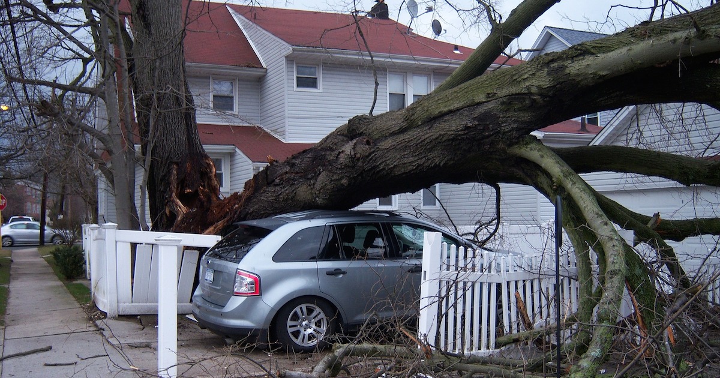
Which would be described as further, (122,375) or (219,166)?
(219,166)

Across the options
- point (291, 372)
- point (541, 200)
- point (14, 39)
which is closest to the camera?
point (291, 372)

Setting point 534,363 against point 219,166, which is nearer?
point 534,363

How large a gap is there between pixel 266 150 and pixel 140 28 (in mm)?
8217

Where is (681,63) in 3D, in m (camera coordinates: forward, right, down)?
(5.91, 3.17, -1.23)

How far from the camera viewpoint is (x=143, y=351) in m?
6.73

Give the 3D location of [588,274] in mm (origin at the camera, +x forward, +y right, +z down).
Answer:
(5332, 2030, 760)

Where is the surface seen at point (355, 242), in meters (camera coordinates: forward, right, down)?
(7.19, -0.05, 0.64)

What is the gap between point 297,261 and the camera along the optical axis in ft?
22.1

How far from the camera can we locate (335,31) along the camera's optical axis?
68.2 ft

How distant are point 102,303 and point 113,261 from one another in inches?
33.6

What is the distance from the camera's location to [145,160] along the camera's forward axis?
8969 millimetres

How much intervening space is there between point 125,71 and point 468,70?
548cm

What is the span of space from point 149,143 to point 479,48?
16.1 feet

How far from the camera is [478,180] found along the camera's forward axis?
7.47 meters

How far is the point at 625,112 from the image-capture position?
13.5 m

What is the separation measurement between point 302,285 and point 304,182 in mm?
1909

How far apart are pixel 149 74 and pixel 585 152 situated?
6560 mm

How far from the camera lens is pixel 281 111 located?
18594 millimetres

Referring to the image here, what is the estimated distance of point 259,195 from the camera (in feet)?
27.9

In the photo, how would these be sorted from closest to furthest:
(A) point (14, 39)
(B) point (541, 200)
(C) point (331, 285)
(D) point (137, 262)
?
(C) point (331, 285), (D) point (137, 262), (A) point (14, 39), (B) point (541, 200)

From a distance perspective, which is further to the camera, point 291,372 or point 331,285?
point 331,285

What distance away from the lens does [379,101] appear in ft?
64.7
